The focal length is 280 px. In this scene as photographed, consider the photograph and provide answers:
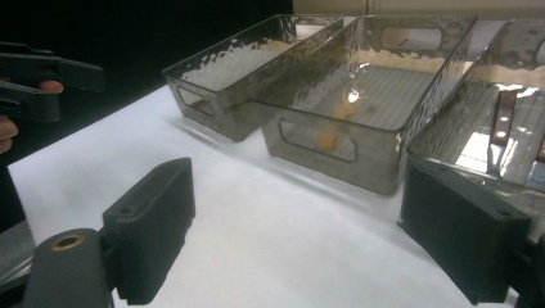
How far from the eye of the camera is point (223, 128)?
0.374 m

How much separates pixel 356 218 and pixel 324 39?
11.45 inches

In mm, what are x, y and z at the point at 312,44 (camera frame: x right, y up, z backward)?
(61, 162, -407)

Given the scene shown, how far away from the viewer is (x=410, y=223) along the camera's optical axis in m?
0.092

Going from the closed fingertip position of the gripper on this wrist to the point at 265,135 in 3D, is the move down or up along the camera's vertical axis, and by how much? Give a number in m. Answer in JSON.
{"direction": "up", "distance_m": 0.030}

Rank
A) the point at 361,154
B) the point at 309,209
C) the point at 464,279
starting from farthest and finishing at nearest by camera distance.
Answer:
the point at 309,209 → the point at 361,154 → the point at 464,279

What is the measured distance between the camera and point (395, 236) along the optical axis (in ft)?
0.743

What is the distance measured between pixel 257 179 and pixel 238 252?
0.291 ft

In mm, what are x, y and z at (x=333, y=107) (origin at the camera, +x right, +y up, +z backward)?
(85, 66, -382)

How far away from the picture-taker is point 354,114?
0.361 metres

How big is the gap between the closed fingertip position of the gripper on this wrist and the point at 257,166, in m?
0.216

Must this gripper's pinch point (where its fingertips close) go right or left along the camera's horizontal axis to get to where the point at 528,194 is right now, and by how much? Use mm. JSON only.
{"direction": "right", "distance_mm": 128}

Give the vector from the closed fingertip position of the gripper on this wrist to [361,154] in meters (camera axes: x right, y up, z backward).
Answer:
(0.068, 0.009, -0.125)

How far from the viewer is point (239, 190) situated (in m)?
0.303

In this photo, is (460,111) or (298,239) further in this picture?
(460,111)

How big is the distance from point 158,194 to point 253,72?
29.3 centimetres

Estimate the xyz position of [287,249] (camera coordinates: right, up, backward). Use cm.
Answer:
(1.4, -8.1, -23.8)

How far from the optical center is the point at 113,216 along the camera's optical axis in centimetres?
6.4

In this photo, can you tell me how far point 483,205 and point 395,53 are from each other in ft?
1.372

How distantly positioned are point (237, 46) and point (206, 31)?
21.0cm

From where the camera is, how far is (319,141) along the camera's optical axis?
0.296m

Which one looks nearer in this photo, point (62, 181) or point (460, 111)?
point (460, 111)

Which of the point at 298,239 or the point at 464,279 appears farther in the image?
the point at 298,239

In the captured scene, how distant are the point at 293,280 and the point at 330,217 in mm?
66

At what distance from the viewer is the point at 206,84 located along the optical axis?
18.63 inches

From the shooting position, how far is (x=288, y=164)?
317mm

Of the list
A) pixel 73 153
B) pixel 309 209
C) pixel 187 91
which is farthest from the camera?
pixel 73 153
